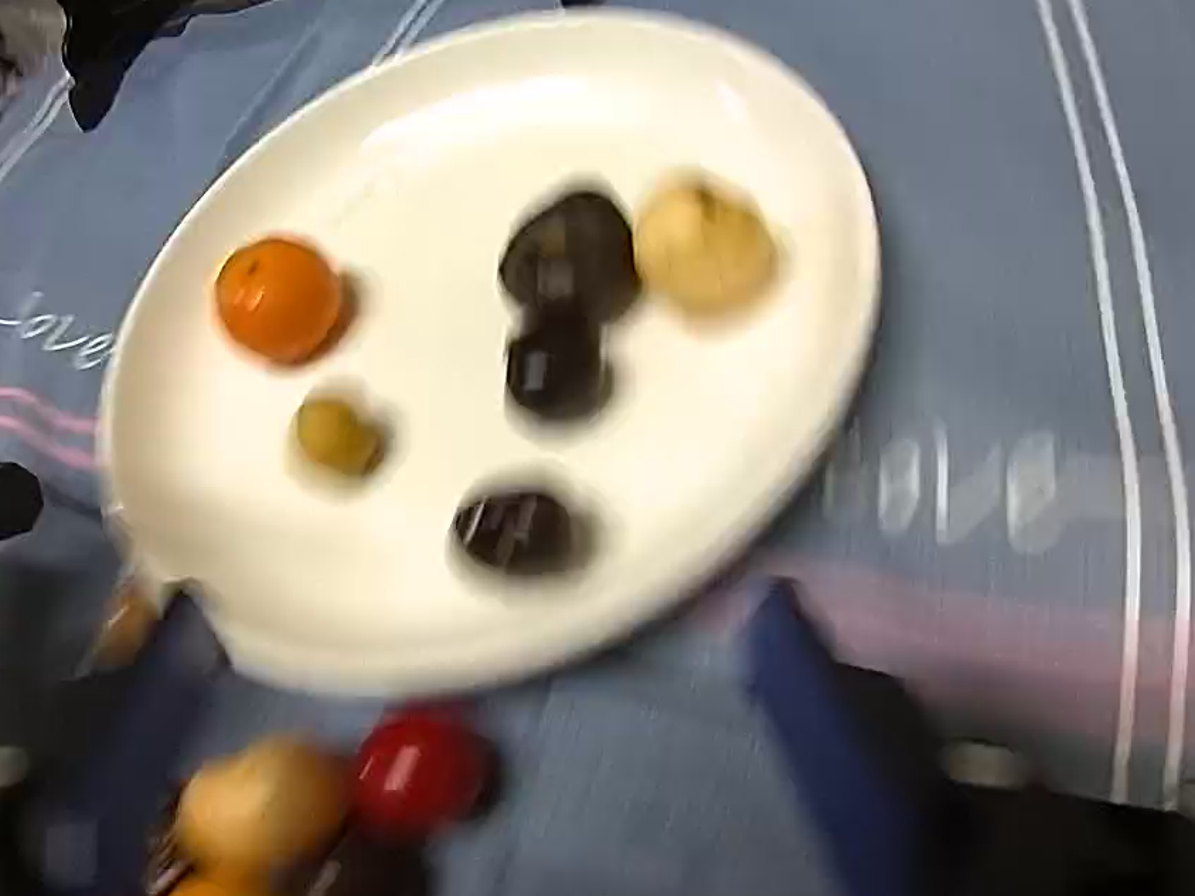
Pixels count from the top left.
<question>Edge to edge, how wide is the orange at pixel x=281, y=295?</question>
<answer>approx. 4.5 cm</answer>
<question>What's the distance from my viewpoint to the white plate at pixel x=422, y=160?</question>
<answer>approx. 33.8 cm</answer>
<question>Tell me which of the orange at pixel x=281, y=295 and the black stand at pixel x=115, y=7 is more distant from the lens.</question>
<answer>the black stand</answer>
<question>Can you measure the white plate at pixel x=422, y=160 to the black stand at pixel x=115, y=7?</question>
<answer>approx. 34.5 cm</answer>
